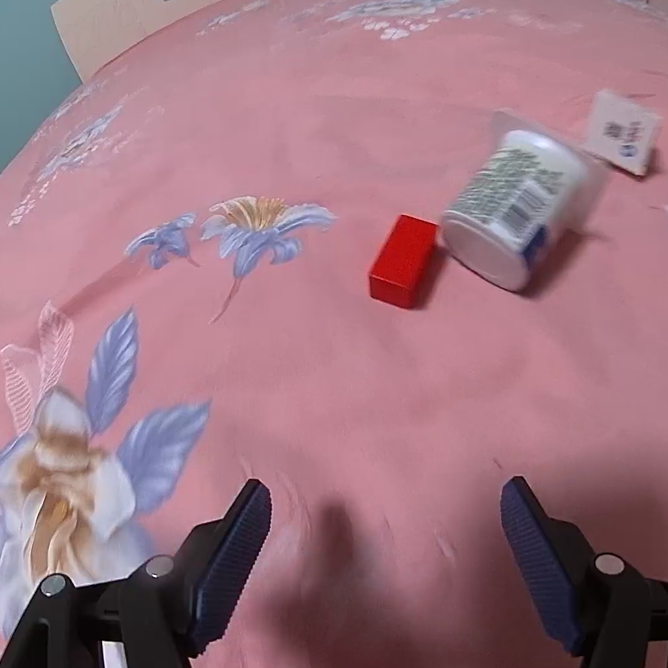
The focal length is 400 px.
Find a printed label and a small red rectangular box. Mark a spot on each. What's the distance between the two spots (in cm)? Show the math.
Printed label: pixel (516, 209), depth ≈ 14.5 cm
Small red rectangular box: pixel (403, 262), depth ≈ 17.0 cm
Difference across the image ≈ 4.8 cm
Depth difference = 17.0 − 14.5 = 2.5 cm
Straight-line distance = √(difference across the image² + depth difference²) = √(4.8² + 2.5²) = 5.4 cm
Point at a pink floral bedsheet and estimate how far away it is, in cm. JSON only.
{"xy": [287, 375], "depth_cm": 17.1}
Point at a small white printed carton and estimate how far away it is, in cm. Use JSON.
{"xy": [624, 133], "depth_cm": 17.7}
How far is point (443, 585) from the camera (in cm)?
12.7
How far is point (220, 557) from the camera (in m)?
0.08
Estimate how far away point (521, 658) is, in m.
0.11
